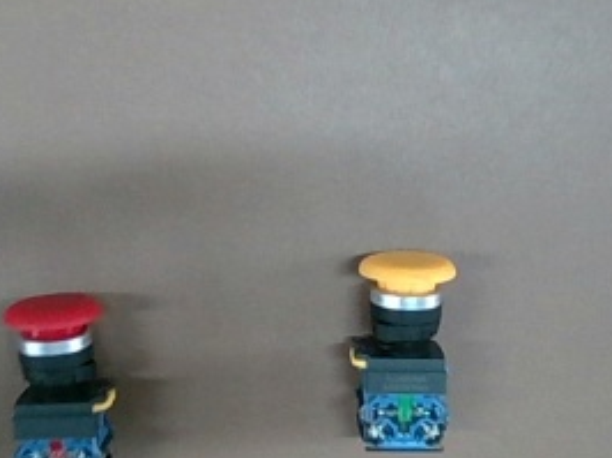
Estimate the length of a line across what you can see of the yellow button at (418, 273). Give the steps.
Actual span: about 3.8 cm
Edge pixels: (362, 273), (456, 273)
Span in pixels = 456 - 362 = 94 px
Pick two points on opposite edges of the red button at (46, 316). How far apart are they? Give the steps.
Actual span: about 3.7 cm
Edge pixels: (5, 316), (100, 316)
Span in pixels = 100 - 5 = 95 px
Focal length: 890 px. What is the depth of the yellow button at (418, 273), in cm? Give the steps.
Depth = focal length * actual span / span in pixels = 890 * 3.8 / 94 = 36.0 cm
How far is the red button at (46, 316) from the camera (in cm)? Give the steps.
Depth = focal length * actual span / span in pixels = 890 * 3.7 / 95 = 34.7 cm
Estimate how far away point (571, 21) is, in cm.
36.9
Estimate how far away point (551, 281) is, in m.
0.39
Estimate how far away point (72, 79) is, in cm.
36.5
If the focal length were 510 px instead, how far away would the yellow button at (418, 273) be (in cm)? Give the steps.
Depth = focal length * actual span / span in pixels = 510 * 3.8 / 94 = 20.6 cm
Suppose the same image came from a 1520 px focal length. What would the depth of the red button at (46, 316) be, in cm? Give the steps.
Depth = focal length * actual span / span in pixels = 1520 * 3.7 / 95 = 59.2 cm
